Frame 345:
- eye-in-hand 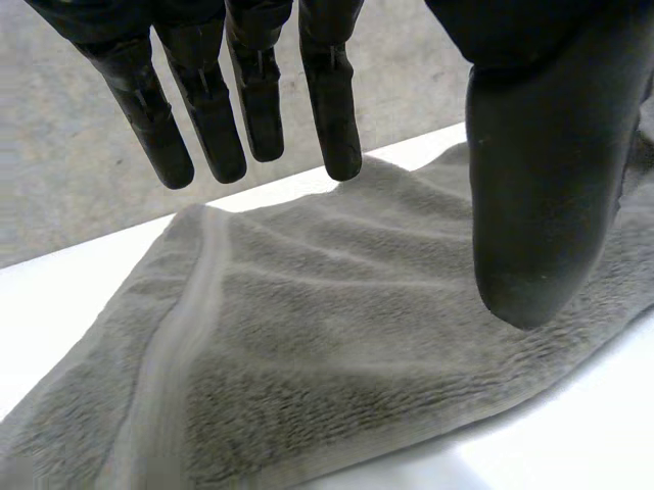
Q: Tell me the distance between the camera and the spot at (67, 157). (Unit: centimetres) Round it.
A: 57
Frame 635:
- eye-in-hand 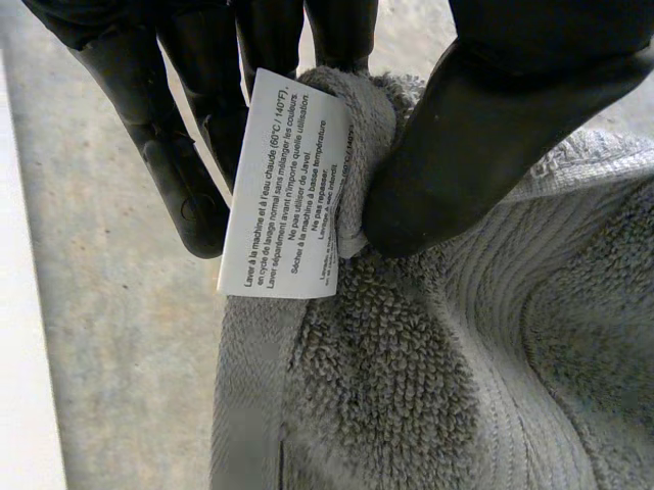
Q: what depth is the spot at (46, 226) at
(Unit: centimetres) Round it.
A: 64
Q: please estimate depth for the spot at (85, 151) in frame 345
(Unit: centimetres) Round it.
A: 58
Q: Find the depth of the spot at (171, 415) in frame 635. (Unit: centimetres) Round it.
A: 62
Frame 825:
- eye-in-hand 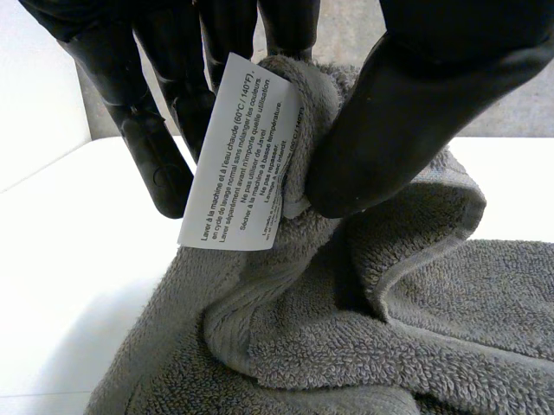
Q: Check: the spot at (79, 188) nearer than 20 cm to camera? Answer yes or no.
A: no
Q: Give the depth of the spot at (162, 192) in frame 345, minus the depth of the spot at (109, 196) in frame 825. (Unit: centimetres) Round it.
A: 23
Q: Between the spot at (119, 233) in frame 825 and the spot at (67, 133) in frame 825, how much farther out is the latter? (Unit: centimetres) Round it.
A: 21
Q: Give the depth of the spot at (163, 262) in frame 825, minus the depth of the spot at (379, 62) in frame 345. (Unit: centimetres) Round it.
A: -45
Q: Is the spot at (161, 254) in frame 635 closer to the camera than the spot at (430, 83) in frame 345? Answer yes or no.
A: yes
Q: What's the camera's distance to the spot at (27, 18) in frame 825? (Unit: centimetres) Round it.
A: 47
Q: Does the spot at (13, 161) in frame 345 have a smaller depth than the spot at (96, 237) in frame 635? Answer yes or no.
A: yes
